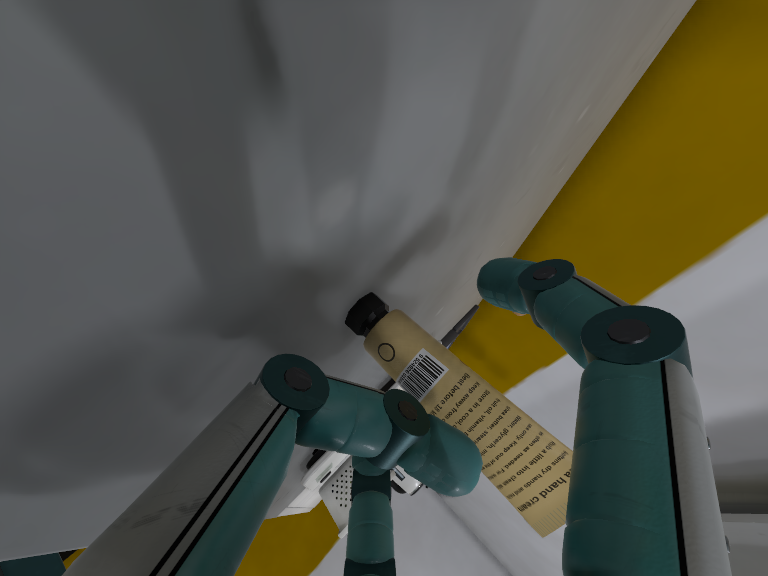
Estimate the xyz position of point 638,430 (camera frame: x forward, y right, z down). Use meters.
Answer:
(0.053, 0.042, 0.023)

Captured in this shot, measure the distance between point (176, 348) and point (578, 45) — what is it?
19.1cm

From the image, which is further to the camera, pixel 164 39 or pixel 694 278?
pixel 694 278

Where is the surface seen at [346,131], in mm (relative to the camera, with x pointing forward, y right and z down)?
(74, -8, -35)

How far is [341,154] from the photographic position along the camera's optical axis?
0.077 metres

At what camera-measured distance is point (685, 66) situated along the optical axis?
11.81 inches

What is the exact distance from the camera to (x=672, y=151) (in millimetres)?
338

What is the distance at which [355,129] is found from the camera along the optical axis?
0.075 meters

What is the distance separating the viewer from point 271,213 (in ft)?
0.240

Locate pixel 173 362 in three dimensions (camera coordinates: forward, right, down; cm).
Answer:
(8.2, -5.3, 1.9)

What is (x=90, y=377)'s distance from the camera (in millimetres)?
66

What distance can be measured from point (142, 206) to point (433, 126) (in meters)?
0.080

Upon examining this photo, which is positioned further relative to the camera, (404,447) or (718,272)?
(718,272)

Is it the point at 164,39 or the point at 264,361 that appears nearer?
the point at 164,39

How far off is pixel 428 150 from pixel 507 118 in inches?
2.18

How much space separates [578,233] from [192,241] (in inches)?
19.77

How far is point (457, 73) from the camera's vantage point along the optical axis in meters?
0.090

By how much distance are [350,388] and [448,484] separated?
40 millimetres

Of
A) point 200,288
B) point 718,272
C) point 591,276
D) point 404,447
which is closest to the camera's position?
point 200,288

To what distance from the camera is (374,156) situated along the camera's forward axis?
0.286ft

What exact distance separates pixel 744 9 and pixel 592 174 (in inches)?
6.55

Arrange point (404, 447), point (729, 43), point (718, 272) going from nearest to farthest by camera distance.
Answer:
point (404, 447)
point (729, 43)
point (718, 272)

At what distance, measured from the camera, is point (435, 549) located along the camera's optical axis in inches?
65.21
